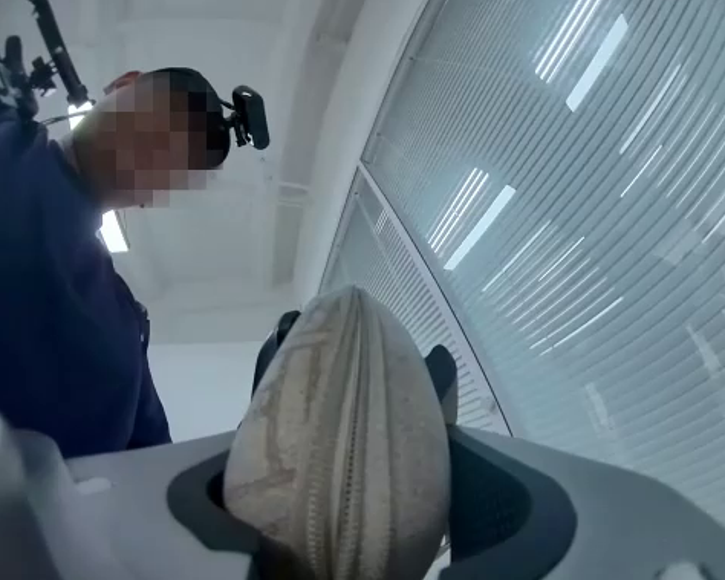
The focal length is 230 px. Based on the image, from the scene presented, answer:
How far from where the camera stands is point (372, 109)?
1.031 meters

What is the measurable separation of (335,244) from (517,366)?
133.4 centimetres

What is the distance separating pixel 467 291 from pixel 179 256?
123.97 inches

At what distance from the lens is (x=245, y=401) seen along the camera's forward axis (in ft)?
6.566

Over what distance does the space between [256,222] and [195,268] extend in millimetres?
1069

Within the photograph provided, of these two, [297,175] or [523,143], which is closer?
[523,143]

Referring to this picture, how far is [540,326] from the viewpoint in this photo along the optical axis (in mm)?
375

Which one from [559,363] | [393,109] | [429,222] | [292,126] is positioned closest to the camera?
[559,363]

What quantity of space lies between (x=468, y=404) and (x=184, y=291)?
3.379m

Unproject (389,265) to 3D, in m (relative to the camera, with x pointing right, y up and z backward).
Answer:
(0.109, 0.101, -0.941)

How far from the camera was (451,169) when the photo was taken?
2.038ft

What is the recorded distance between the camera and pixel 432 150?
2.312 ft

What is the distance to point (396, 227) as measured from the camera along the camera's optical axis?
0.846m

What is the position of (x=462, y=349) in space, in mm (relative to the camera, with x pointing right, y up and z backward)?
(255, -149, -543)

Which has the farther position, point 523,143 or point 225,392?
point 225,392

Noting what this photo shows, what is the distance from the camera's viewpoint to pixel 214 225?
2.322 metres

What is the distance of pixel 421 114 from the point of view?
757 millimetres

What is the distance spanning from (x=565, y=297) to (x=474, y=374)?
0.269m

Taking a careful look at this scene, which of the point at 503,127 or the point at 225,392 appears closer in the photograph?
the point at 503,127

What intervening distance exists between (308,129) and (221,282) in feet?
7.244

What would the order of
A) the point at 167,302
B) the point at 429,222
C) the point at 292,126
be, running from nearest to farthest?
the point at 429,222, the point at 292,126, the point at 167,302

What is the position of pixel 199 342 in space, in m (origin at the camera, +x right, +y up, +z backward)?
(-1.870, -0.562, -2.285)

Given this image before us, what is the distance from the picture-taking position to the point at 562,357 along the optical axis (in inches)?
12.92
